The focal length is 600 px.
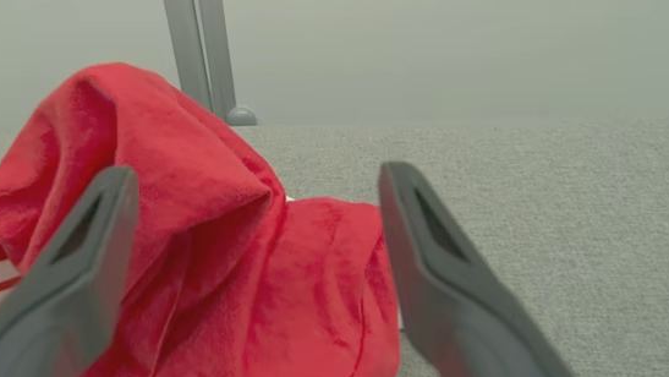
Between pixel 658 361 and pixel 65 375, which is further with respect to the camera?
pixel 658 361

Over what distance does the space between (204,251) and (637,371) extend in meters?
0.178

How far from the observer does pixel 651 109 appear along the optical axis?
0.787 meters

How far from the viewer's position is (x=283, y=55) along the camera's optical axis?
29.94 inches

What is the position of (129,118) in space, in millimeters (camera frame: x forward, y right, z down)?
(165, -58, -20)

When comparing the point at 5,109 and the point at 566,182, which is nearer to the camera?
the point at 566,182

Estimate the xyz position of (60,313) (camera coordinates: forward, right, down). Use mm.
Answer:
(78, -37, 17)

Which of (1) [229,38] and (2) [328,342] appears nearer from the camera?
(2) [328,342]

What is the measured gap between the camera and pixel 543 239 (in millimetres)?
334

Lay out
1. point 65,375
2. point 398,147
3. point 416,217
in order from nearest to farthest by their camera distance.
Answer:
point 65,375, point 416,217, point 398,147

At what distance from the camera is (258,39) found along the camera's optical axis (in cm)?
75.0

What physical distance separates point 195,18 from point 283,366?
2.058 ft

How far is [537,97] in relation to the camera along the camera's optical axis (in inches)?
30.72

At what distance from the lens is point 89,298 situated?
0.083 meters

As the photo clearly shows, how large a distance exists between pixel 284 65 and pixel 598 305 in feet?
1.794

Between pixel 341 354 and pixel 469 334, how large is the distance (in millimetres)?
123

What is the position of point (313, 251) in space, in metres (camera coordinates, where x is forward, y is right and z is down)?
(0.214, -0.008, 0.022)

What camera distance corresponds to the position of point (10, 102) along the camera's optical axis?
2.616 feet

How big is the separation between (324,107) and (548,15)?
0.281 meters

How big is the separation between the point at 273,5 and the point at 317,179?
40.3 centimetres

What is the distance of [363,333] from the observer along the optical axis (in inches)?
8.06

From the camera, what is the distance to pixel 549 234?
13.31 inches

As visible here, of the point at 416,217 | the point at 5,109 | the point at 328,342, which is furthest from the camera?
the point at 5,109
